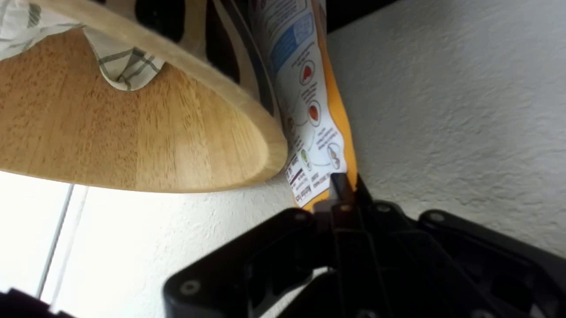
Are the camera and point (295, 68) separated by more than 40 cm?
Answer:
no
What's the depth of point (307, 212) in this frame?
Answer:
around 12.3 cm
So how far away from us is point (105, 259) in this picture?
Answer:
around 51.6 cm
